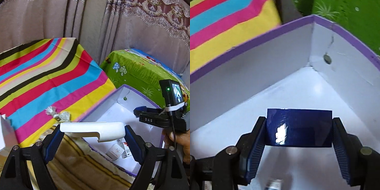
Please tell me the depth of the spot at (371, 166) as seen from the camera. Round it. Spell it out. Six centimetres.
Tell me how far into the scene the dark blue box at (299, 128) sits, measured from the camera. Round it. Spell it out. Eleven centimetres.
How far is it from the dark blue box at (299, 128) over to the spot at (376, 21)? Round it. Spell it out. Thirty-one centimetres.
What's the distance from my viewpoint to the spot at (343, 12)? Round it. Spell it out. Thirty-four centimetres.
